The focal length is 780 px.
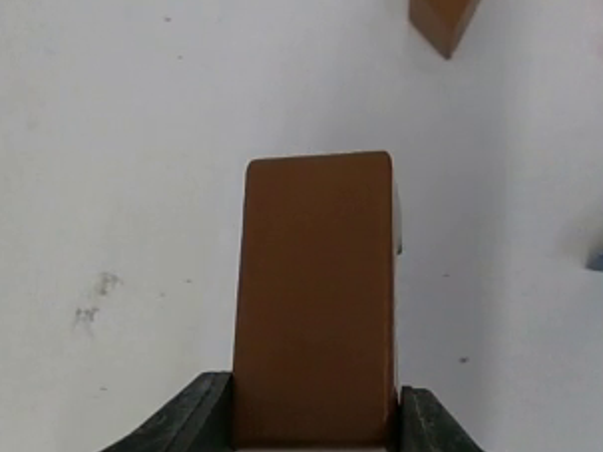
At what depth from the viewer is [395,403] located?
5.36 inches

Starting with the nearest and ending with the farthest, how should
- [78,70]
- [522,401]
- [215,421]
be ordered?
[215,421] → [522,401] → [78,70]

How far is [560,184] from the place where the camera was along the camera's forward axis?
0.31 m

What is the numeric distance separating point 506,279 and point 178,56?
0.16m

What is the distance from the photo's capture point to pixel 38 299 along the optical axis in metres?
0.32

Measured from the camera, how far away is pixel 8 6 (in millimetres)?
347

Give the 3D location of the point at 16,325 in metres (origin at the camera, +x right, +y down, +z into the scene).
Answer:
(-0.113, 0.040, 0.315)

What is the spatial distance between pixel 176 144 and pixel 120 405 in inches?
4.20

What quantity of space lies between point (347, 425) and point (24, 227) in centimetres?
22.8

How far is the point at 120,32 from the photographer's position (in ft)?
1.11

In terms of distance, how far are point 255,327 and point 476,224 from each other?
0.18 meters

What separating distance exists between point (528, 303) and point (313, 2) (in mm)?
151

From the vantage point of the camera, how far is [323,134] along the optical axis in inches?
12.66

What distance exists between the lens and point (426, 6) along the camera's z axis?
304 millimetres

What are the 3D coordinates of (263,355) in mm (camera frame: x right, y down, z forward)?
(-7, 24, 142)

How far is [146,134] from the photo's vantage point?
32.8cm

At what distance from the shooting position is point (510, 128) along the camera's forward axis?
12.41 inches

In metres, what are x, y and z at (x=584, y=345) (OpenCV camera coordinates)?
(0.109, 0.046, 0.293)

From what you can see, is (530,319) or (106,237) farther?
(106,237)

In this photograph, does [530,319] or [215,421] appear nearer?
[215,421]

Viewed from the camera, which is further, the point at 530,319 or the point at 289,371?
the point at 530,319

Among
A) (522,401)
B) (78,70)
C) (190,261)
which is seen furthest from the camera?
(78,70)

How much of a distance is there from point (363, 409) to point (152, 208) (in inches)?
8.03
